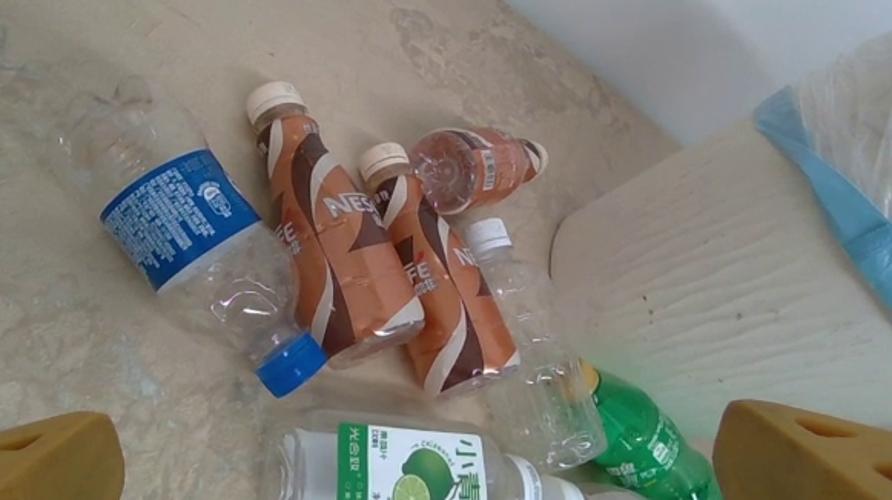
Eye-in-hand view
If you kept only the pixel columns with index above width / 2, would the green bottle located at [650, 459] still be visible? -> yes
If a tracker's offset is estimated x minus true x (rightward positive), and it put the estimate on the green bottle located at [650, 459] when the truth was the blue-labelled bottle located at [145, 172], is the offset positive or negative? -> positive
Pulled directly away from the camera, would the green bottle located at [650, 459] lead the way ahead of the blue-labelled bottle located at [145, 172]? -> yes
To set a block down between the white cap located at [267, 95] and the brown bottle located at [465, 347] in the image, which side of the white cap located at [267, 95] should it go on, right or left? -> right
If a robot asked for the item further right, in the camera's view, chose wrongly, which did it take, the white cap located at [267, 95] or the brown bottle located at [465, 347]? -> the white cap
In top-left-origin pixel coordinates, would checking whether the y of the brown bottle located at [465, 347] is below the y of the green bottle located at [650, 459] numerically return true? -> yes
